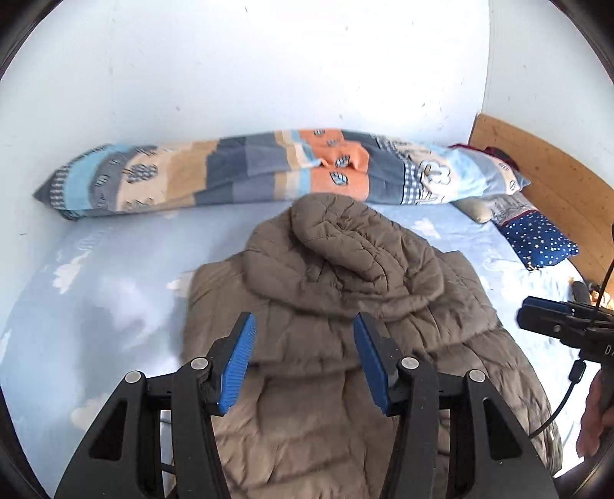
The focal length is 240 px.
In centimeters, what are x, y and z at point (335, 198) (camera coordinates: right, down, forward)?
(4.5, -9.3, 36.6)

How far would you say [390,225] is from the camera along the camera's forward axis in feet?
1.215

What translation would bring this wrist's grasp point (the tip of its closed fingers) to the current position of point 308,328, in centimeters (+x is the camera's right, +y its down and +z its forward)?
(0.2, 4.0, 11.3)

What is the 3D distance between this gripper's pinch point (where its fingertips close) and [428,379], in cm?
7.8

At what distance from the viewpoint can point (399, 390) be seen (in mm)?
66

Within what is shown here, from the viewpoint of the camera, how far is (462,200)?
714mm

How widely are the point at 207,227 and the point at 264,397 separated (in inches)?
16.72

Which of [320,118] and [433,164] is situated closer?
[433,164]

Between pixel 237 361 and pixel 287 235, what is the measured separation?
26.7cm

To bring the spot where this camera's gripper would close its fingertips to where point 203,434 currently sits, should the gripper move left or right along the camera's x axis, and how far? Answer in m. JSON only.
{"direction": "left", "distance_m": 0.027}

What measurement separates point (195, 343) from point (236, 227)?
34.9cm

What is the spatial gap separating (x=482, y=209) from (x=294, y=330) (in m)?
0.813

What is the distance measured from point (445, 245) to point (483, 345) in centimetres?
33.5

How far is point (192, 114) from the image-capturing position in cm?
80.5

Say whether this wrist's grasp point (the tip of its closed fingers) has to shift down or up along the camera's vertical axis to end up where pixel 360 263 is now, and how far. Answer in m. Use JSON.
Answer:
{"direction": "up", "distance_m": 0.027}

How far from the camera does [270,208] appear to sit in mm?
613

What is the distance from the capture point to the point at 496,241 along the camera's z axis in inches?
23.25

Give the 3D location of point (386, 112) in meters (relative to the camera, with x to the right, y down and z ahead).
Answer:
(0.379, -0.692, 0.938)

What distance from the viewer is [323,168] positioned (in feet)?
2.054

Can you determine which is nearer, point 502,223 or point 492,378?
point 492,378

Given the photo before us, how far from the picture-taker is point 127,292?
349 mm

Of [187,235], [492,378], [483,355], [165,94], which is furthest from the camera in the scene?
[165,94]

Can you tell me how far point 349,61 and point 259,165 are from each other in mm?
705

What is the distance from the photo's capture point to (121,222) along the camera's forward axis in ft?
1.730

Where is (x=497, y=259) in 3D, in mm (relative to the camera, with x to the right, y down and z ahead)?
(532, 7, 505)

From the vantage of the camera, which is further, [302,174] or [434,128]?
[434,128]

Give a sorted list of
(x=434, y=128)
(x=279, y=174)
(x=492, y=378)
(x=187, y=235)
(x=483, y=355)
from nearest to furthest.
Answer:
1. (x=492, y=378)
2. (x=483, y=355)
3. (x=187, y=235)
4. (x=279, y=174)
5. (x=434, y=128)
